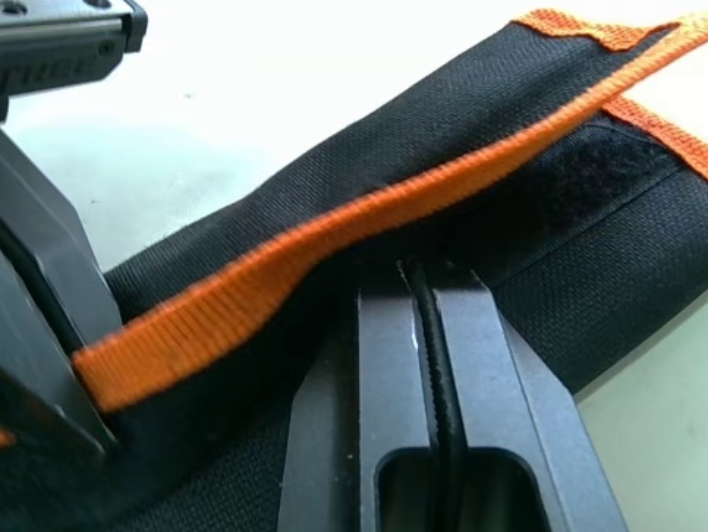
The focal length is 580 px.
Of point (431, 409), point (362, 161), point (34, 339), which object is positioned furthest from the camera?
point (362, 161)

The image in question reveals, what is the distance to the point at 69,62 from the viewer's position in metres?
0.129

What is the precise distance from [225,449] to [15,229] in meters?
0.049

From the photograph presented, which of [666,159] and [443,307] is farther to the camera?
[666,159]

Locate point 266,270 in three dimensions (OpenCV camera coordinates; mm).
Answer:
(-13, 1, 84)

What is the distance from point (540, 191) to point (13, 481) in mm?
100

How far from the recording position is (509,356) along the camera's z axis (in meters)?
0.068

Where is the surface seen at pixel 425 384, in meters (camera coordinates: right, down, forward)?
(0.008, 0.013, 0.065)

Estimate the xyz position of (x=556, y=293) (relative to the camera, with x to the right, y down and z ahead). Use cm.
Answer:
(3.3, 0.5, 9.6)

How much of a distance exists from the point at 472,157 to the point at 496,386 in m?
0.038

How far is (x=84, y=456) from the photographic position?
0.088 m

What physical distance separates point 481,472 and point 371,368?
0.62 inches

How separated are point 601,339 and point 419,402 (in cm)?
4.8

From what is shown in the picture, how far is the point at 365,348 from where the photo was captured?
0.068 m

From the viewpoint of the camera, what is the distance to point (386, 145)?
0.348ft

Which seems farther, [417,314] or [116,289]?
[116,289]

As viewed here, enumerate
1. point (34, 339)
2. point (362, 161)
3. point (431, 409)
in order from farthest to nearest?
point (362, 161) > point (34, 339) > point (431, 409)

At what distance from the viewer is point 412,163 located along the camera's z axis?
100 millimetres

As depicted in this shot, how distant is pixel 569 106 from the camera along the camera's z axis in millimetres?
95

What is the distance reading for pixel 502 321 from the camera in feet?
0.239

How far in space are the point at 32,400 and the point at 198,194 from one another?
0.066m

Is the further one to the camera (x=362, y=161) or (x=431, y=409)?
(x=362, y=161)

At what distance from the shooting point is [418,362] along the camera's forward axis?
66 mm
